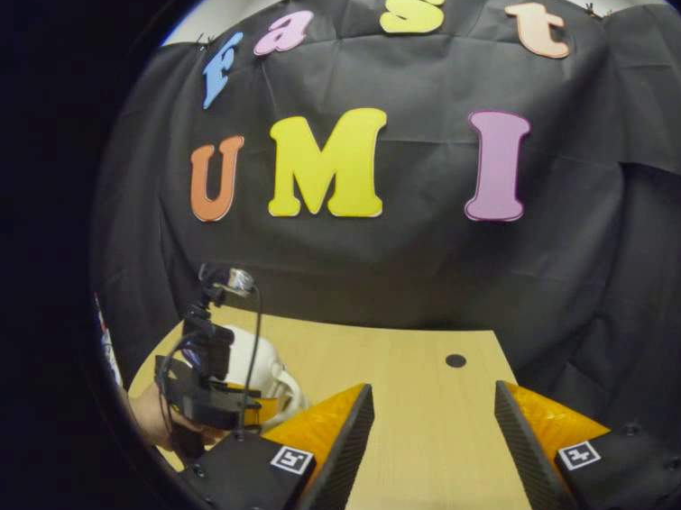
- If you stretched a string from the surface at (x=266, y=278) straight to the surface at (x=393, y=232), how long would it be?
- 41.5cm
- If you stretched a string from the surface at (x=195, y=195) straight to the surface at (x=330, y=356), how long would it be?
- 70.5cm
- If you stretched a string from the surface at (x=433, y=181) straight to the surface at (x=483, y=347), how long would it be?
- 53.2cm
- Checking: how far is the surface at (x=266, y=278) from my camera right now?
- 89.0cm
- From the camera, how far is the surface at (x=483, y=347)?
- 71.7cm
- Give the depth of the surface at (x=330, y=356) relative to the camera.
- 74.2cm
